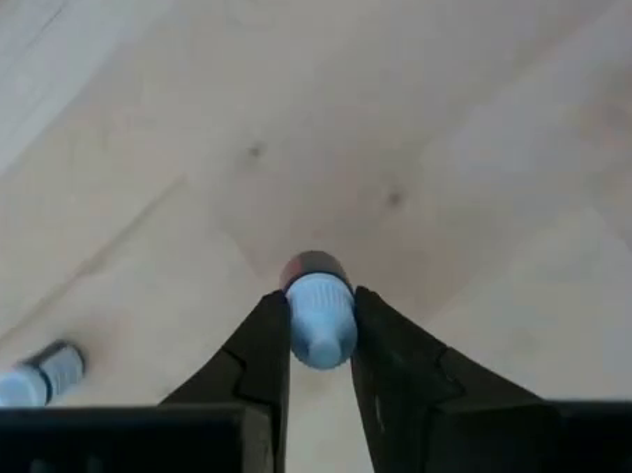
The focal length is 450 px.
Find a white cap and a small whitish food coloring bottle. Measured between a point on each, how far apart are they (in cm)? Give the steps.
White cap: at (318, 293), depth ≈ 9.5 cm
Small whitish food coloring bottle: at (49, 373), depth ≈ 16.1 cm
Gap across the image ≈ 9.7 cm
Depth gap = 16.1 - 9.5 = 6.6 cm
Distance = √(gap across the image² + depth gap²) = √(9.7² + 6.6²) = 11.7 cm
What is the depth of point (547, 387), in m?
0.15
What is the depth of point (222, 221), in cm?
16.3
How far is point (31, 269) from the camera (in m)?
0.18
